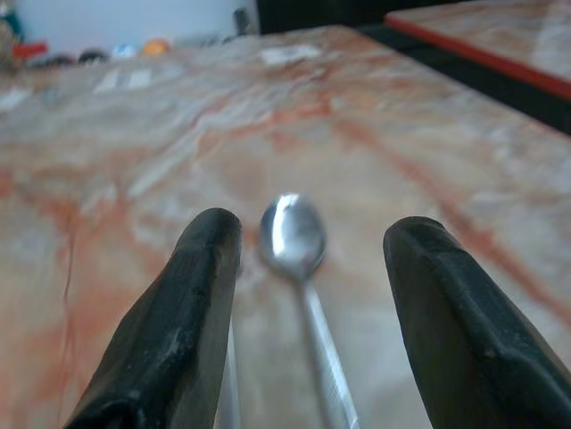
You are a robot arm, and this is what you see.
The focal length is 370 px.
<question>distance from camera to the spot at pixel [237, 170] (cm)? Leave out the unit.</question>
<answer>33.2</answer>
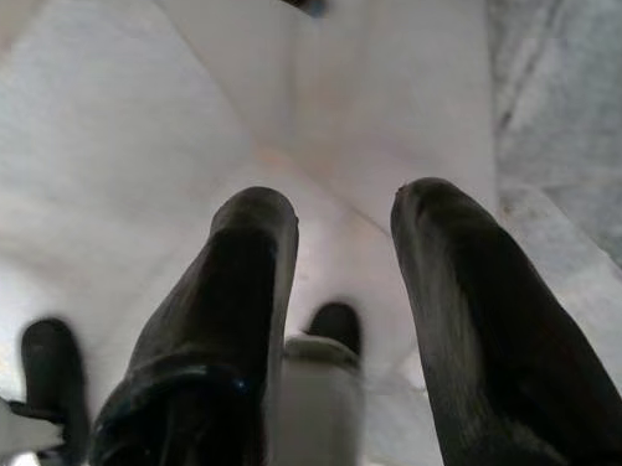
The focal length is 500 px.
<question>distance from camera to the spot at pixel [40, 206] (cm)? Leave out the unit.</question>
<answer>66.2</answer>
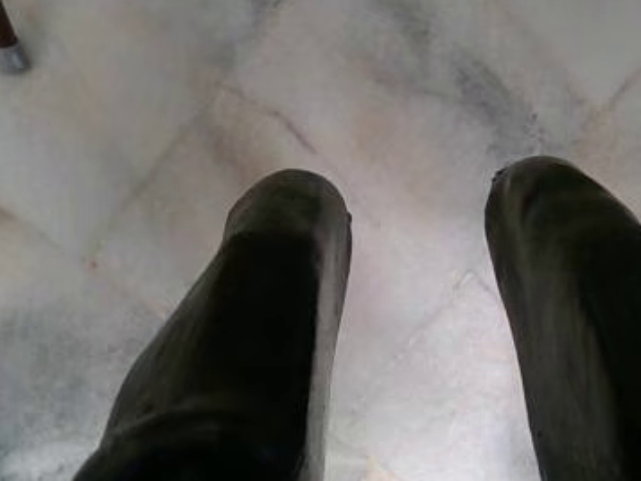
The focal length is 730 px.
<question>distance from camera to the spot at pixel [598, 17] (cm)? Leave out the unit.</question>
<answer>67.2</answer>
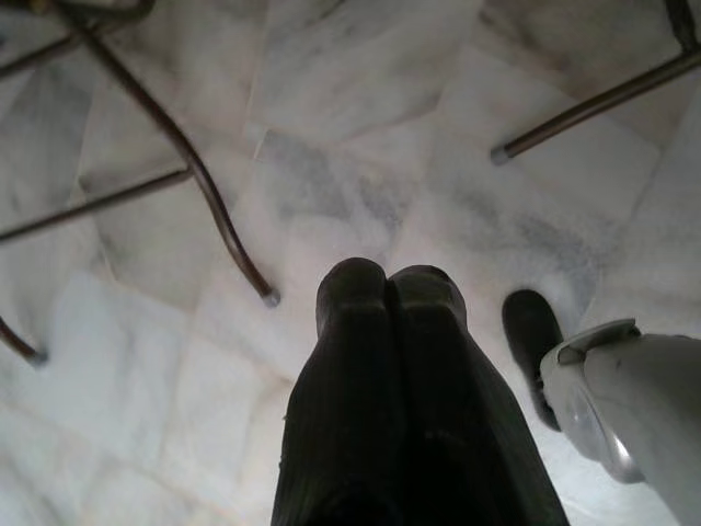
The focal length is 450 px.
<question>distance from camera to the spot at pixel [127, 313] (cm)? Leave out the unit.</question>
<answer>78.7</answer>
